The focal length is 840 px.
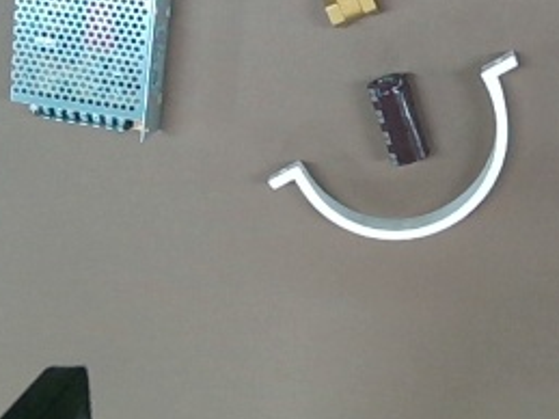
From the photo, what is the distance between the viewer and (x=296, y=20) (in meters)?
0.60

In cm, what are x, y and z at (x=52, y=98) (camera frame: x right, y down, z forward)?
(-16.0, -8.1, 61.6)

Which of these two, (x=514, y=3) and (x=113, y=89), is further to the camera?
(x=113, y=89)

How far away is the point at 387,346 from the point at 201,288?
153 mm

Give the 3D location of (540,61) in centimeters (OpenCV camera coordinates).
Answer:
(18.7, -10.5, 57.5)

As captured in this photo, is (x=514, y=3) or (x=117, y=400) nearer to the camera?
(x=514, y=3)

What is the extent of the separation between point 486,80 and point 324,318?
23.0cm

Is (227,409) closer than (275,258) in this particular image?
No

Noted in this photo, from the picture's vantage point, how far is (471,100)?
1.948ft

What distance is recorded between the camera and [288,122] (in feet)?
2.05

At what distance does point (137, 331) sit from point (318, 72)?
259mm

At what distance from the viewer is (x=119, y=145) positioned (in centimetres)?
65.5

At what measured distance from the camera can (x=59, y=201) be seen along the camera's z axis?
680mm

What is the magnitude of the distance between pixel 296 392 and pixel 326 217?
0.15 m

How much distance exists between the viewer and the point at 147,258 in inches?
26.86

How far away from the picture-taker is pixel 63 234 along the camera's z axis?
27.09 inches

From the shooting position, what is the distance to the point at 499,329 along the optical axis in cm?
64.9
